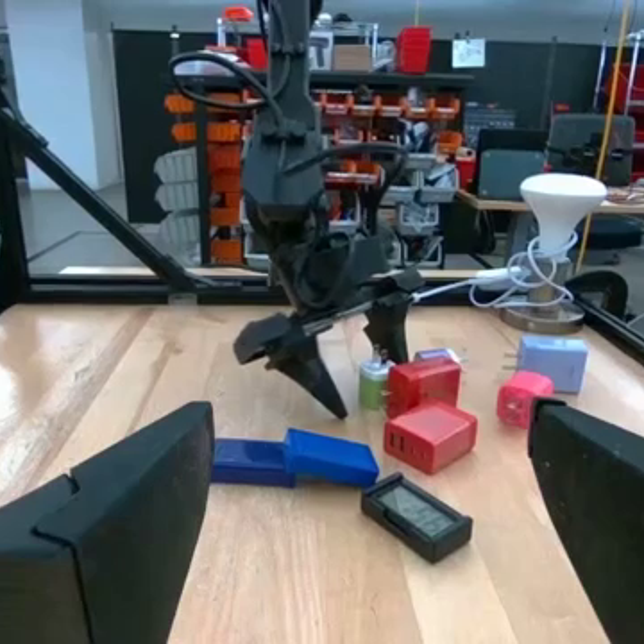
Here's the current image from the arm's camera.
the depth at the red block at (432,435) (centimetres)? 40.9 centimetres
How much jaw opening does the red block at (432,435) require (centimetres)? 5.7 centimetres
